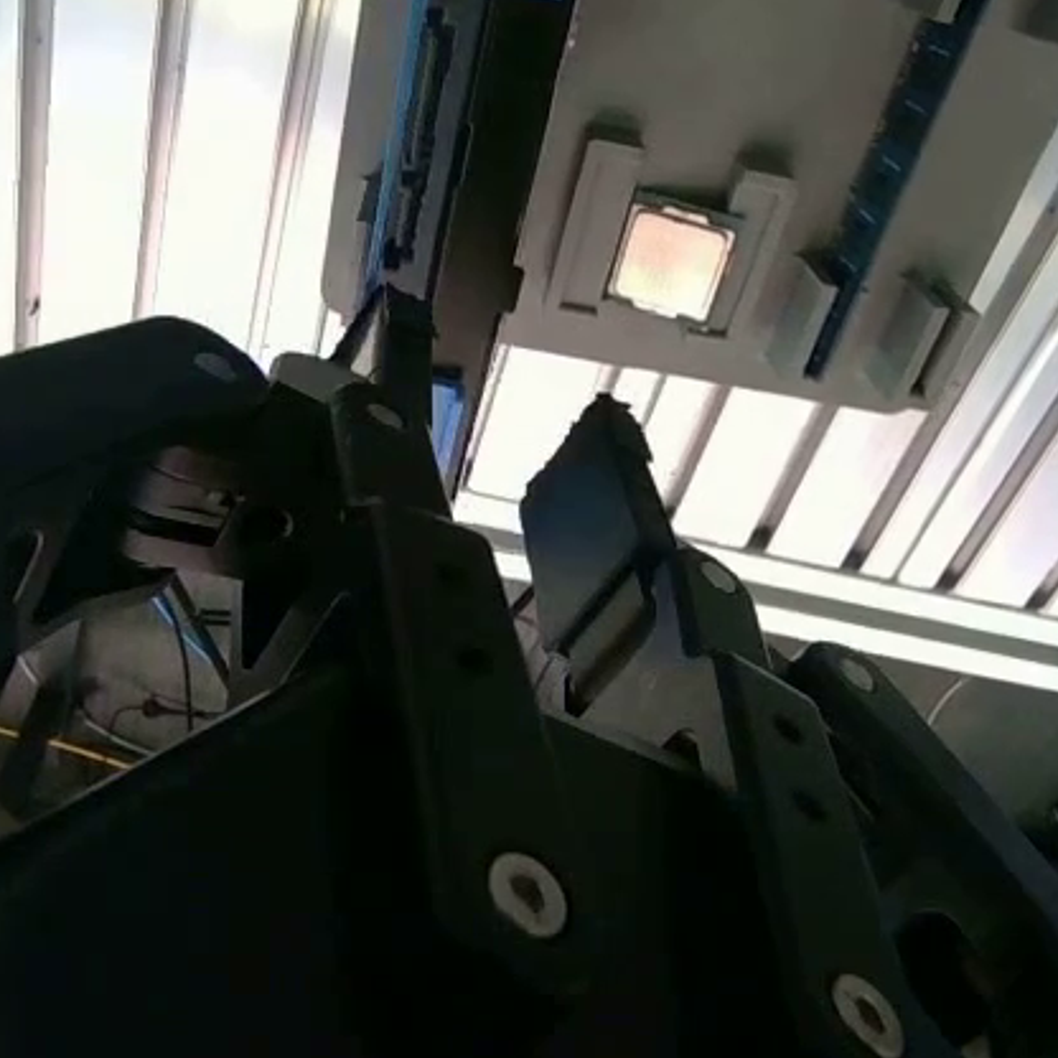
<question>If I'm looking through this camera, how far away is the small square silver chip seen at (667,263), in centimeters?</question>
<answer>31.3 cm</answer>
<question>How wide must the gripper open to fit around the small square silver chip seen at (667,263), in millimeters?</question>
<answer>32 mm</answer>
